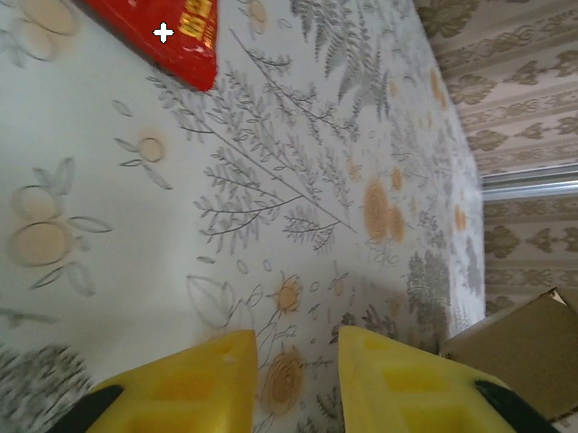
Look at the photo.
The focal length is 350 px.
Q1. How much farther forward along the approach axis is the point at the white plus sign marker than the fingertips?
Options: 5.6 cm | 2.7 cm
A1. 5.6 cm

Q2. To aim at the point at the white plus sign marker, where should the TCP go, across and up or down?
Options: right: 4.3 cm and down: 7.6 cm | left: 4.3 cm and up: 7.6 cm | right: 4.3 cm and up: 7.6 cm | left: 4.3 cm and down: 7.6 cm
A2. left: 4.3 cm and up: 7.6 cm

